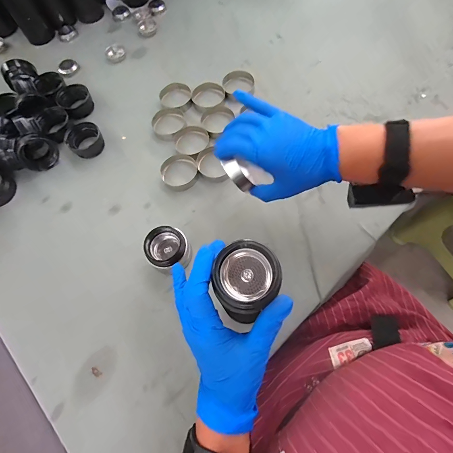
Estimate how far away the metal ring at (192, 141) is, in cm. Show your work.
Opposite edges: (174, 141), (209, 141)
Real size ~ 6.6 cm
Size in pixels = 209 - 174 = 35 px
Focal length ~ 290 px
Depth = focal length * real size / size in pixels = 290 * 6.6 / 35 = 54.7 cm
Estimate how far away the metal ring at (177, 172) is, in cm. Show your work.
Opposite edges: (160, 172), (198, 172)
Real size ~ 6.8 cm
Size in pixels = 198 - 160 = 38 px
Depth = focal length * real size / size in pixels = 290 * 6.8 / 38 = 51.9 cm
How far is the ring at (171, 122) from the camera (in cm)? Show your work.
Opposite edges: (151, 124), (186, 124)
Real size ~ 6.7 cm
Size in pixels = 186 - 151 = 35 px
Depth = focal length * real size / size in pixels = 290 * 6.7 / 35 = 55.5 cm
